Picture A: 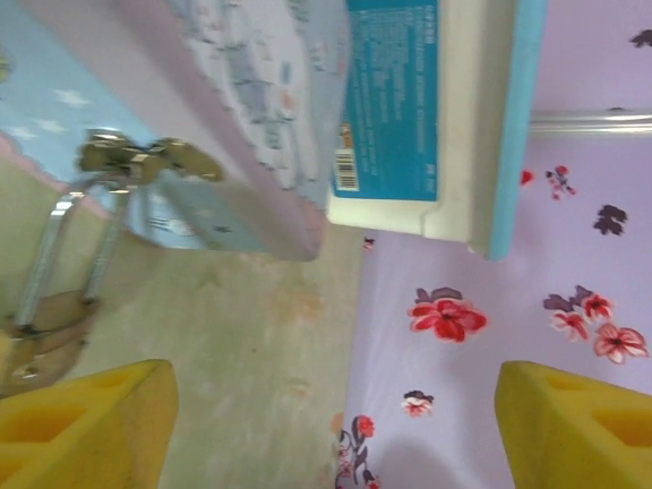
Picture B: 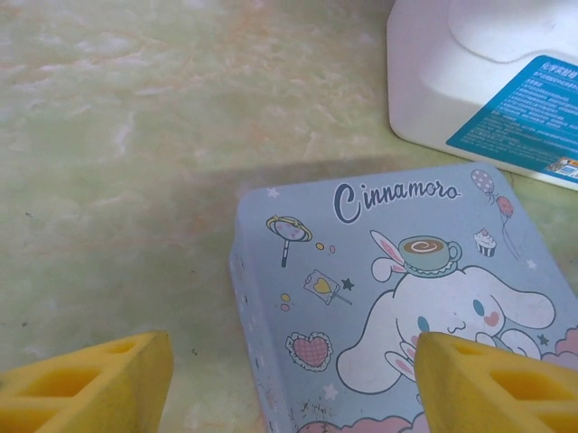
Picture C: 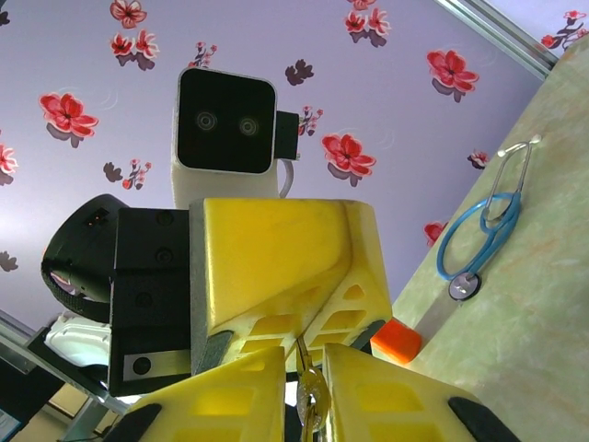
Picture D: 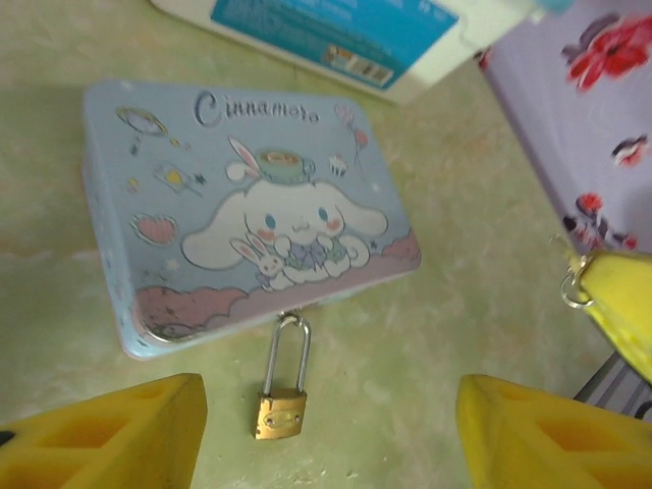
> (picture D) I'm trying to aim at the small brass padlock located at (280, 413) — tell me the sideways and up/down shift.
Translate 29 millimeters to the left and 126 millimeters down.
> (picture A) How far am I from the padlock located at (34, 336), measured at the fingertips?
I estimate 82 millimeters.
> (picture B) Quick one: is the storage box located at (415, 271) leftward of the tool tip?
nope
